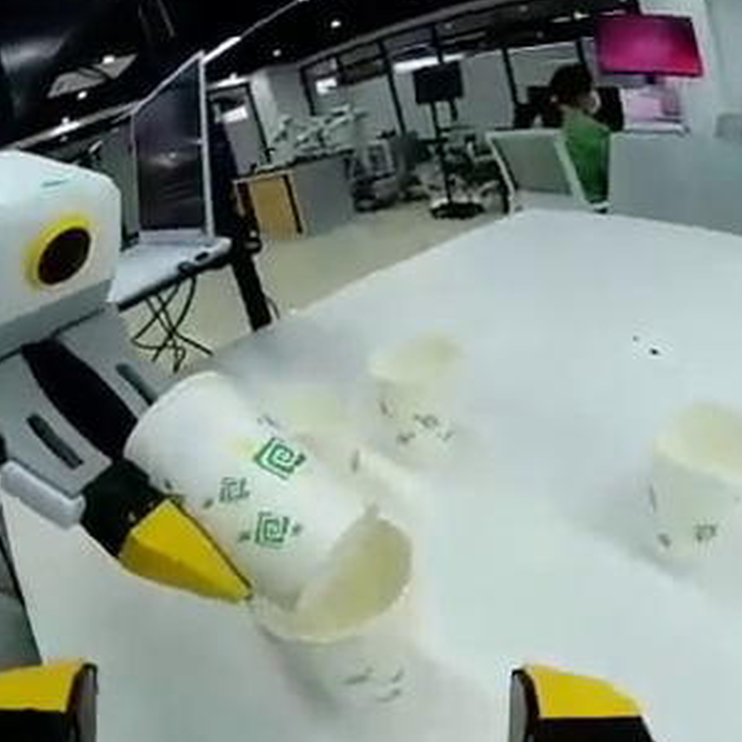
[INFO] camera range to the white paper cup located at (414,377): 36.6 cm
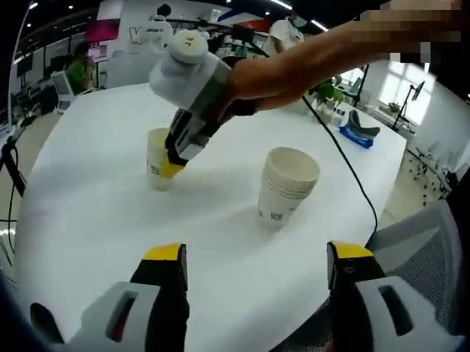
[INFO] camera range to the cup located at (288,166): 25.7 cm
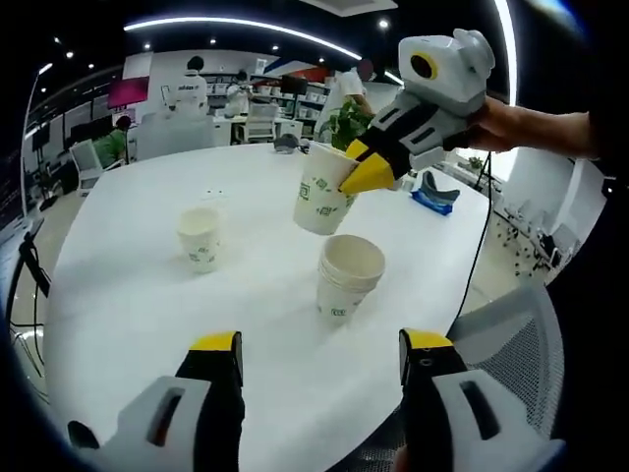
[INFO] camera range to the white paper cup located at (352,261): 25.7 cm
